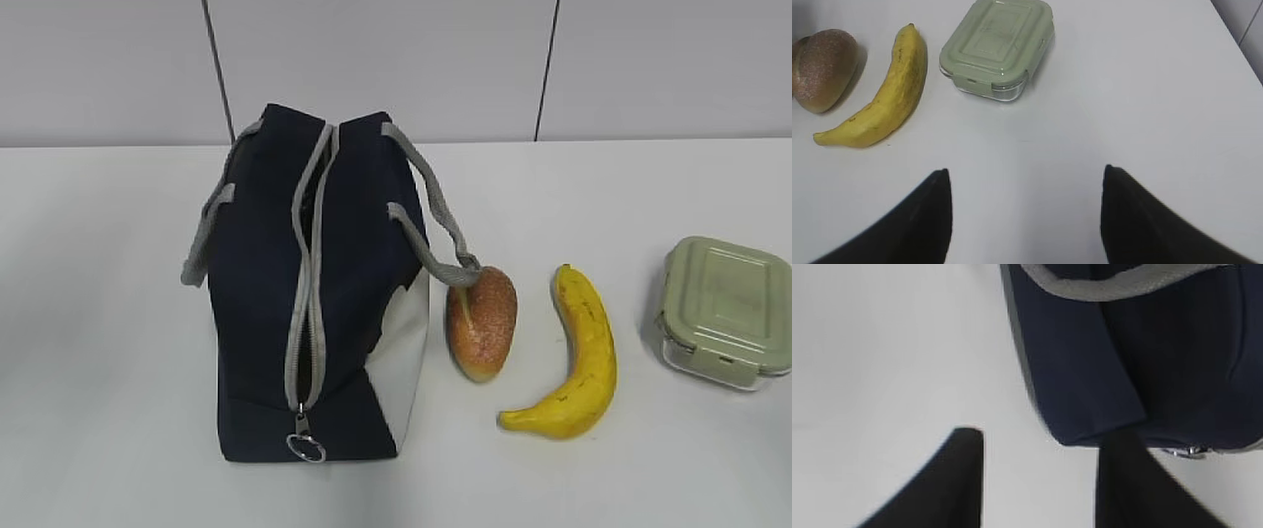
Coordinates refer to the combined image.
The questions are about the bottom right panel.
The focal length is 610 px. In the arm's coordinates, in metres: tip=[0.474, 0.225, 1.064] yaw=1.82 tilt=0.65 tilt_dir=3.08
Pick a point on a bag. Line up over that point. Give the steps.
Bag: at (1198, 264)
Where the gripper would land: (933, 493)
Error right in the picture ~ 0.102 m
Error up in the picture ~ 0.106 m
Picture right, in the arm's axes = (cos(yaw), sin(yaw)) = (cos(1.82), sin(1.82)) = (-0.247, 0.969)
Picture up, in the arm's axes = (-sin(yaw), cos(yaw)) = (-0.969, -0.247)
Move = error right * picture right + error up * picture up = 0.102 * (-0.247, 0.969) + 0.106 * (-0.969, -0.247) = (-0.128, 0.073) m
New position = tip + move = (0.474, 0.225) + (-0.128, 0.073) = (0.346, 0.298) m
Length of the move = sqrt((-0.128)**2 + 0.073**2) = 0.147 m
Lined up before the move (within 0.02 m)? 0.147 >= 0.02, so no
